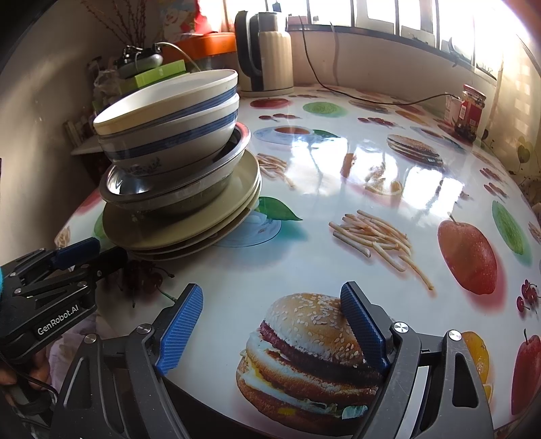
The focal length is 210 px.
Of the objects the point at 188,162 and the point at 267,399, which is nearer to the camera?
the point at 267,399

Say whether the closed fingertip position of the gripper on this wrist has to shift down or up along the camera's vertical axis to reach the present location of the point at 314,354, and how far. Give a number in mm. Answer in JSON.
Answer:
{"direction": "down", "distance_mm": 32}

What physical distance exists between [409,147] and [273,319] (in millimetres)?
294

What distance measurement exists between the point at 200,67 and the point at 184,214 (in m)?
0.61

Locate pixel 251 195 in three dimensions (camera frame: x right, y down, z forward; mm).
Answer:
(-14, -25, 150)

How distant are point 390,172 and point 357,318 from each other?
0.18m

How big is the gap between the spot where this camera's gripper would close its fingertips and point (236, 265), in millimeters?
28

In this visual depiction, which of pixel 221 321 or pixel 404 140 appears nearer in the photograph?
pixel 221 321

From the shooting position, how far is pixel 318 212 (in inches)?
6.53

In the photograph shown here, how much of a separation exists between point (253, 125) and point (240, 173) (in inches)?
7.17

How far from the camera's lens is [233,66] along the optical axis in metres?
0.58

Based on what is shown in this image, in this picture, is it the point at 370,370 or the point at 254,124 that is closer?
the point at 370,370

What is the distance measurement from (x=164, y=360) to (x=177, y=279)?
0.08 m

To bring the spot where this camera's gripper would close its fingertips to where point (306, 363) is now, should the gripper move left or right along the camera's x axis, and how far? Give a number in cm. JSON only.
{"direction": "right", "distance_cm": 1.8}

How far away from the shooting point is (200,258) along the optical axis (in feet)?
0.48

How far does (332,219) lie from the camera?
160 mm

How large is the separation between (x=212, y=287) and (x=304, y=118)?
0.30 m

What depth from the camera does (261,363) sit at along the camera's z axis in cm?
9.6

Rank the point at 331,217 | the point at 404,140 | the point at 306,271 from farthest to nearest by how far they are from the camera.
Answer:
the point at 404,140 → the point at 331,217 → the point at 306,271

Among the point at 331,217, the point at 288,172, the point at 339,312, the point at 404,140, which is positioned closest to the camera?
the point at 339,312

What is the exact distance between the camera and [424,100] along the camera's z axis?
1.393 feet

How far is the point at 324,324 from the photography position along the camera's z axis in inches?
4.20

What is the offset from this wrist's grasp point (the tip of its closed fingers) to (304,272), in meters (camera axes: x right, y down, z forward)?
(0.021, -0.008, 0.003)

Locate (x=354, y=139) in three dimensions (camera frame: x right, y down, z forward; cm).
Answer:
(11.6, -12.3, 24.9)

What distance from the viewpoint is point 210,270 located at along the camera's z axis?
13.9cm

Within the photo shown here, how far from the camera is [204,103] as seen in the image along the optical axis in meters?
0.09

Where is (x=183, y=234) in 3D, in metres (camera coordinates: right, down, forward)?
(-0.054, 0.003, 0.121)
